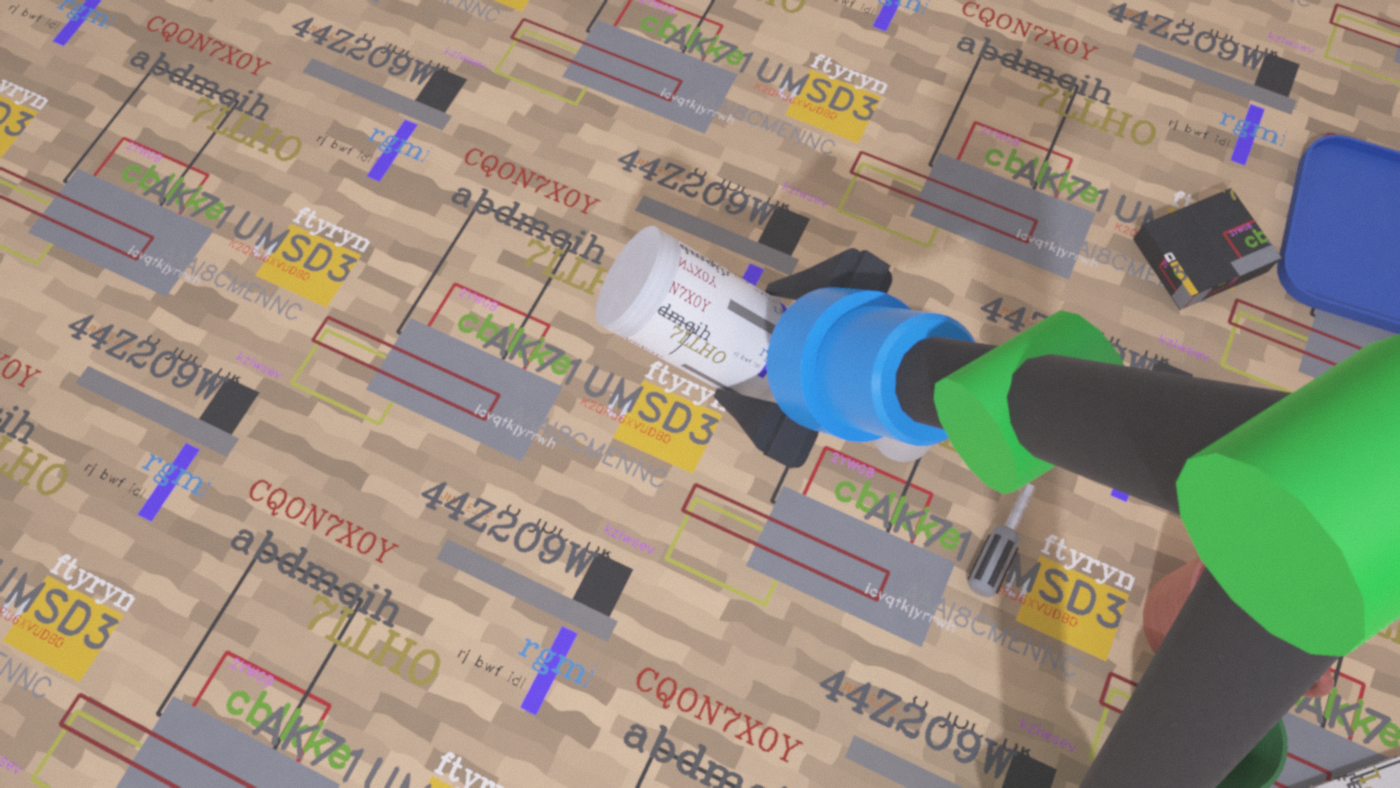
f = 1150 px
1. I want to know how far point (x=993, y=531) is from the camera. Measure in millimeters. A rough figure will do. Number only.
869
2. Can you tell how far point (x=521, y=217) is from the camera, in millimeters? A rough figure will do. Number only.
988
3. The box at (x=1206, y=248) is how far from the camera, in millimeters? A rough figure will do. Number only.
945
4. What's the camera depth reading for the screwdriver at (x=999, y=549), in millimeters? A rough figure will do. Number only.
857
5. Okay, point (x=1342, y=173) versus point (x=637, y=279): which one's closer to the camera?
point (x=637, y=279)
